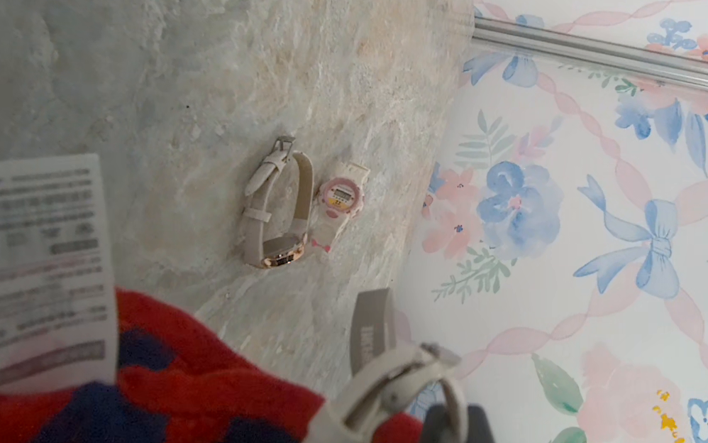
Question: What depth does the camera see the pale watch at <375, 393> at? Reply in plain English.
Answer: Somewhere near 9 cm.

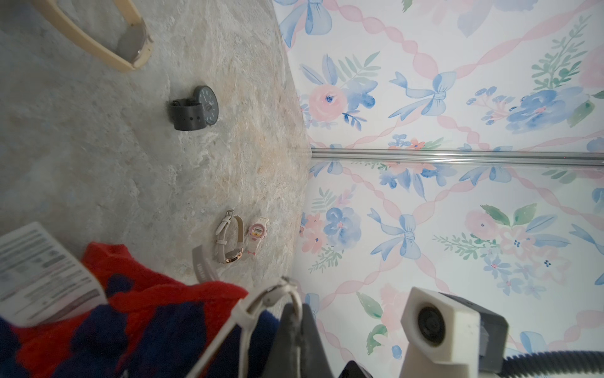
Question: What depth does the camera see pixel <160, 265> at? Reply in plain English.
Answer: Somewhere near 21 cm.

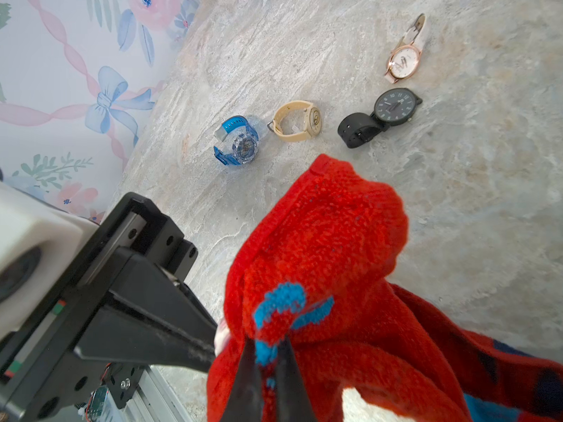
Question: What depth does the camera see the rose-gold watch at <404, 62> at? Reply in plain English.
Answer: Somewhere near 25 cm.

